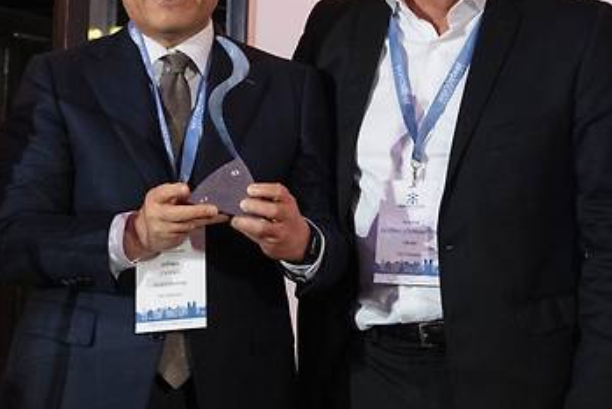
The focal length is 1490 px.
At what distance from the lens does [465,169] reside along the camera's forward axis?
90.6 inches

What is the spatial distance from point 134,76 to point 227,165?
0.25 metres

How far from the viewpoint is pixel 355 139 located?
2.40 meters

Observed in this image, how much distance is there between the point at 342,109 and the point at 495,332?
0.45m

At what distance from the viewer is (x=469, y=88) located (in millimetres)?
2326

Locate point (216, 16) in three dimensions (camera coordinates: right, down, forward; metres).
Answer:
(-0.29, -0.61, 4.82)

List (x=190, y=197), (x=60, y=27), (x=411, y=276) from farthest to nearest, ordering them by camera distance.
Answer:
(x=60, y=27), (x=411, y=276), (x=190, y=197)

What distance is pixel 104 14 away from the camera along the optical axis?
417 cm

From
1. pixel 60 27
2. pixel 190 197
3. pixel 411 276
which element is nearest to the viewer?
pixel 190 197

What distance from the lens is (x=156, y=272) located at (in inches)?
80.6

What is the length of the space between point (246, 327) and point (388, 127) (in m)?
0.47

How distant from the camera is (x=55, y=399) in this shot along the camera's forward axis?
81.8 inches

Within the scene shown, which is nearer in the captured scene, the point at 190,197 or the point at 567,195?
the point at 190,197

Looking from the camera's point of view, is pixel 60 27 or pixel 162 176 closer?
pixel 162 176

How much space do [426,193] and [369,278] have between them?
16 centimetres

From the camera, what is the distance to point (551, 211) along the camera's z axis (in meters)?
2.32

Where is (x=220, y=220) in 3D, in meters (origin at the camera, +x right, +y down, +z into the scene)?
(-0.11, 0.02, 1.97)

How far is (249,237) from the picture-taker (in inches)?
82.0

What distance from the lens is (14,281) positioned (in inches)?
85.4

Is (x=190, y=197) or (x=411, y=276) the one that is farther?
(x=411, y=276)

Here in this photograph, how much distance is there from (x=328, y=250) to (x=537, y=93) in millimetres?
445

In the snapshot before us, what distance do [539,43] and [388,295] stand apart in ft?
1.53

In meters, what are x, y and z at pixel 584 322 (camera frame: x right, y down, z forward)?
(0.43, 0.18, 2.31)
